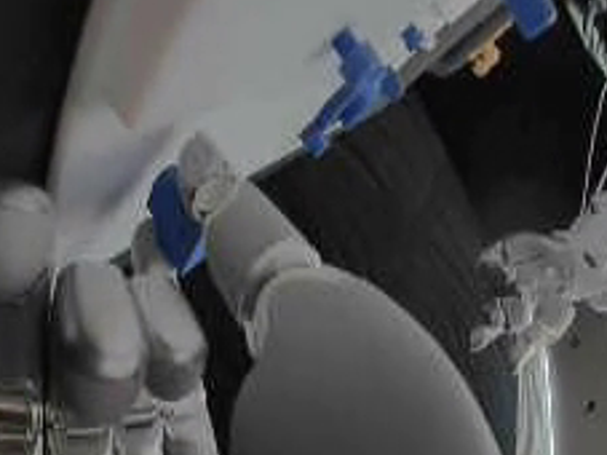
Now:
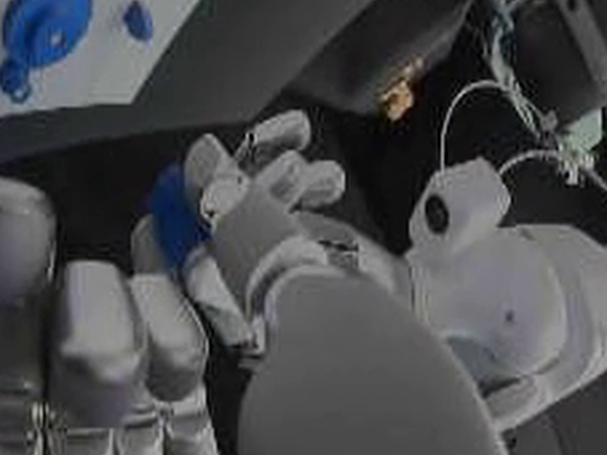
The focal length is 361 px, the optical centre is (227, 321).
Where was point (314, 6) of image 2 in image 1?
[466, 30]
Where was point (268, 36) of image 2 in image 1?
[429, 57]
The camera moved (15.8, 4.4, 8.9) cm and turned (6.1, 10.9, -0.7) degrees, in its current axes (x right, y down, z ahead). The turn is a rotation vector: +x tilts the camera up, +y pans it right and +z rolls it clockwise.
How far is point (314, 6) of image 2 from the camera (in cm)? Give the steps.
Match in image 1: (466, 30)
Lens distortion: too large to triangulate
Depth by eye: about 41.1 cm
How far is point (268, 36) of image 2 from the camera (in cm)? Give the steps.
Match in image 1: (429, 57)
Lens distortion: too large to triangulate
Depth by eye: about 42.3 cm
